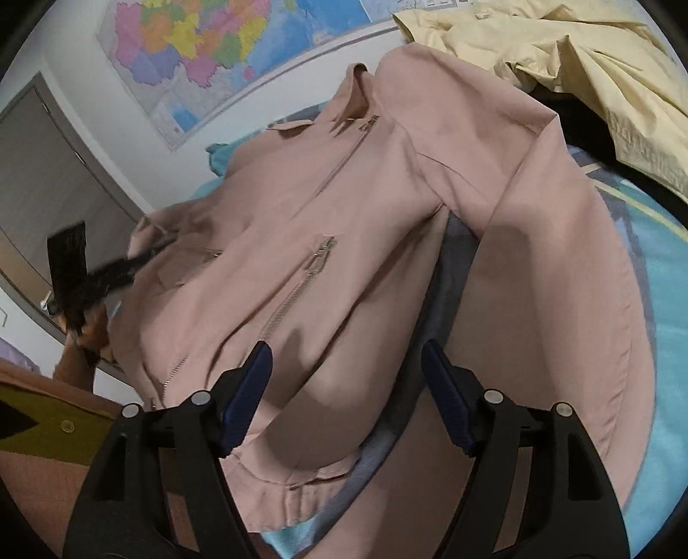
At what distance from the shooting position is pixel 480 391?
0.075 meters

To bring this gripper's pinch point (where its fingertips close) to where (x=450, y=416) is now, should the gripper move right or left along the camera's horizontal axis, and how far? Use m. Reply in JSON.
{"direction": "right", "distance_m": 0.035}

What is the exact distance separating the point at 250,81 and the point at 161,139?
0.491m

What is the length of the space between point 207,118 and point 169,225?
15.85 inches

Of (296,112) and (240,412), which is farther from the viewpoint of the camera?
(296,112)

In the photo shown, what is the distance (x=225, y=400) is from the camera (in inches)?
2.86

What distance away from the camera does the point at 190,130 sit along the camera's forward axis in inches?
23.57

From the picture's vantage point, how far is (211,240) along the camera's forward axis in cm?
29.0

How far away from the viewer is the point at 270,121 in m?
0.511

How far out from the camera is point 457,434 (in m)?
0.068

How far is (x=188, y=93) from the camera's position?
477 mm

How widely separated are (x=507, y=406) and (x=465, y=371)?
0.074 ft

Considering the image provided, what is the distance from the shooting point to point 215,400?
7.1 centimetres

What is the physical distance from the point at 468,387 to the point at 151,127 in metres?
1.054

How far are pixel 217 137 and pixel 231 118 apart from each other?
3.93 inches

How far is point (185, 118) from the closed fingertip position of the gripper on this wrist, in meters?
0.808

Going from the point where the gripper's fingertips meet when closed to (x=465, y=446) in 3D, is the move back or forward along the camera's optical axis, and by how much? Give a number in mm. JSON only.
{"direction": "back", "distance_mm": 68}

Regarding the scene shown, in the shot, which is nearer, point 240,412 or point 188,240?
point 240,412

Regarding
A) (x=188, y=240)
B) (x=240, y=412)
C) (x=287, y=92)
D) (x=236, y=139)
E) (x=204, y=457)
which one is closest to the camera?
(x=204, y=457)

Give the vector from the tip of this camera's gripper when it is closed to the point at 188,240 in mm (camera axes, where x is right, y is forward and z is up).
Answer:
(-204, 177, 93)

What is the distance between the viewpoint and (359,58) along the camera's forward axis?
0.321m

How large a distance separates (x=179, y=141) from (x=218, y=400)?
90.9 cm

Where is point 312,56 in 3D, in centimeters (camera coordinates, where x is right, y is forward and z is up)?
(-5.2, 34.0, 39.9)

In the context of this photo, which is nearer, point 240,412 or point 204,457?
point 204,457

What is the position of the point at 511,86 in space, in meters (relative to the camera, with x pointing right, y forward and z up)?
(0.142, 0.142, 0.165)

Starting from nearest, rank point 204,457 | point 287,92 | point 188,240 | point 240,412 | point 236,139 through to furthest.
point 204,457, point 240,412, point 188,240, point 287,92, point 236,139

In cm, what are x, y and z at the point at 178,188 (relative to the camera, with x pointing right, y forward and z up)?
(-67.9, 89.7, 38.8)
